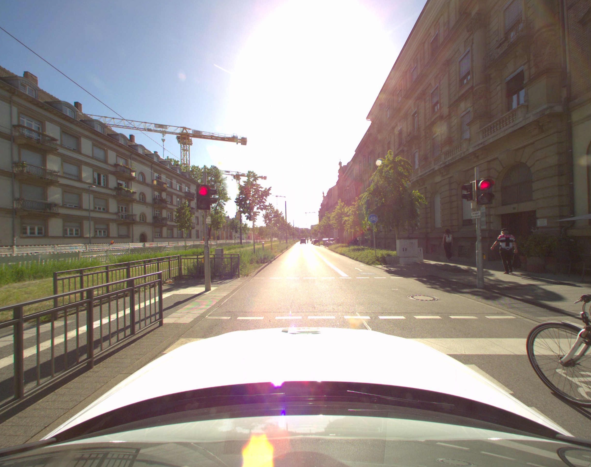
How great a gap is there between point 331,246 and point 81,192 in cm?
3183

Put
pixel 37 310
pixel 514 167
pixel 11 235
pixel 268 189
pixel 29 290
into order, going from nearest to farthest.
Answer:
pixel 37 310 < pixel 29 290 < pixel 514 167 < pixel 268 189 < pixel 11 235

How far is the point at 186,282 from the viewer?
8.79m

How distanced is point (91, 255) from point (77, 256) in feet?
3.44

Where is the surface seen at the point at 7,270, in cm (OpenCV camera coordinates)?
(-1231, 159, 1019)

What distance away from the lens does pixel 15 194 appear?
20981 millimetres

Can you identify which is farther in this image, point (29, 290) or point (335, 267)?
point (335, 267)

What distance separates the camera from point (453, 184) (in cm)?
1620

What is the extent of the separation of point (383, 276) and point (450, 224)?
10238mm

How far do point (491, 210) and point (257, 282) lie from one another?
43.7 feet

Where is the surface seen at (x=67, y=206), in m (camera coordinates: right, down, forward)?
(-24.65, -2.85, 25.81)

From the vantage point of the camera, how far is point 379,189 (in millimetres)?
16117

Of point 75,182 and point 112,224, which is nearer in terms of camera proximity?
point 75,182

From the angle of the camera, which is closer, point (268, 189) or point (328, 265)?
point (328, 265)

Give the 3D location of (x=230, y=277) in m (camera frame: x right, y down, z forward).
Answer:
(-2.70, 1.80, 9.79)

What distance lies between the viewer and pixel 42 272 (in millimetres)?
11300

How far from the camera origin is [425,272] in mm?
10205

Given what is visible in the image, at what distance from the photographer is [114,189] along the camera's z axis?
3202 cm

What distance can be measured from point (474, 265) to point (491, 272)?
7.31 ft

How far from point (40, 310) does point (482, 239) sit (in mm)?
18423

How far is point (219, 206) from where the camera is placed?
6514cm

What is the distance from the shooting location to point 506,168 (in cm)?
1213

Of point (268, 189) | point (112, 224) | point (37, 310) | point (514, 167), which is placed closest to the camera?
point (37, 310)
